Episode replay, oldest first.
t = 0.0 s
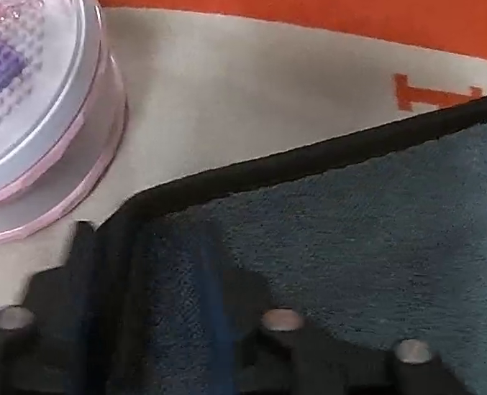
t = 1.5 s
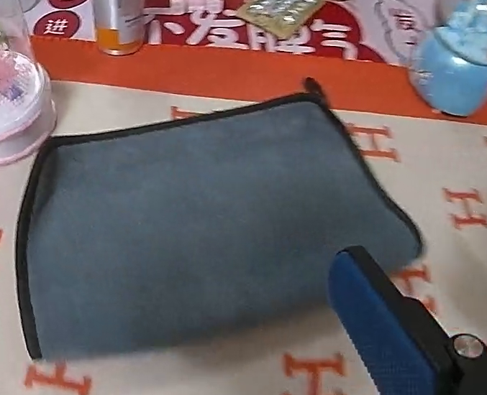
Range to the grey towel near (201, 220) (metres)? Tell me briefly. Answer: The depth of the grey towel near (201, 220) is 0.333 metres.
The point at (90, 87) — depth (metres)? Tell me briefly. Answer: The scene depth at the point at (90, 87) is 0.400 metres.
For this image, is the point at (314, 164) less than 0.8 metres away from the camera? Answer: Yep
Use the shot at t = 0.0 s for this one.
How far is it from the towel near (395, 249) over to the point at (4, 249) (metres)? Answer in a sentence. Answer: The distance from the towel near (395, 249) to the point at (4, 249) is 0.132 metres.
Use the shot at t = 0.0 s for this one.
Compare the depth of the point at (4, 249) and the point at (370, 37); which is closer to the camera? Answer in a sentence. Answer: Of the point at (4, 249) and the point at (370, 37), the shallower in depth is the point at (4, 249).
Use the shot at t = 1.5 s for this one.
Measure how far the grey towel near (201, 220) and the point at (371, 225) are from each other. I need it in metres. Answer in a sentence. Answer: The vector from the grey towel near (201, 220) to the point at (371, 225) has a length of 0.134 metres.
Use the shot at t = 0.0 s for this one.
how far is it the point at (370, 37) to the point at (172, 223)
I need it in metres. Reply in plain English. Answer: Straight-line distance, the point at (370, 37) to the point at (172, 223): 0.113 metres.
